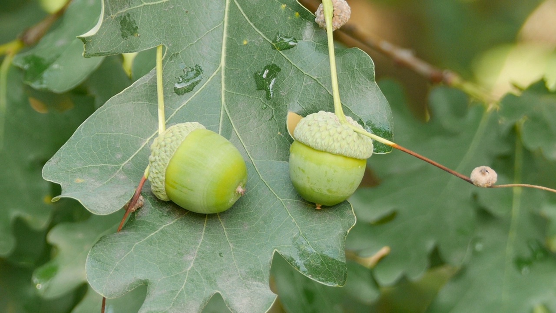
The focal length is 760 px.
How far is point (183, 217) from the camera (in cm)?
16.7
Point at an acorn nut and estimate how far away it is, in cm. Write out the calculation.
Position in the image: (196, 168)
Edge pixels: (150, 146), (244, 192)
Span in pixels = sqrt((244 - 150)^2 + (192 - 146)^2) = 105 px
Physical span: about 2.2 cm
Depth = focal length * physical span / span in pixels = 760 * 2.2 / 105 = 15.9 cm
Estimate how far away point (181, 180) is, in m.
0.16
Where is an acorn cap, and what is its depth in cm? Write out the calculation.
Position in the image: (333, 136)
Edge pixels: (297, 124), (372, 148)
Span in pixels = sqrt((372 - 297)^2 + (148 - 124)^2) = 79 px
Physical span: about 1.7 cm
Depth = focal length * physical span / span in pixels = 760 * 1.7 / 79 = 16.4 cm
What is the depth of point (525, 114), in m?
0.23
